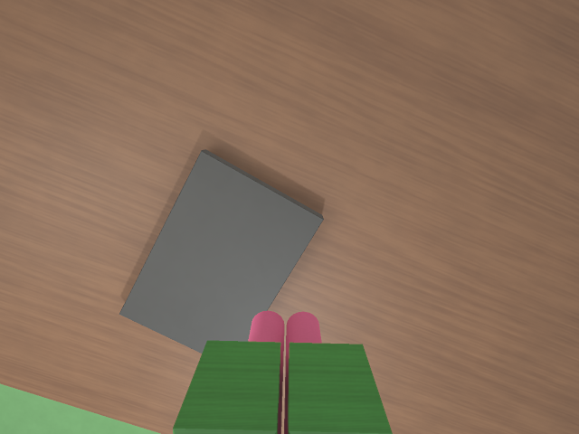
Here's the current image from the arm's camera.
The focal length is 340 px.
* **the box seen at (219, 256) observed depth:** 35.5 centimetres
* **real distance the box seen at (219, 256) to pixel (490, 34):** 34.6 centimetres
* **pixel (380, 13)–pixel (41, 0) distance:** 31.8 centimetres
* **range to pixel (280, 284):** 36.3 centimetres
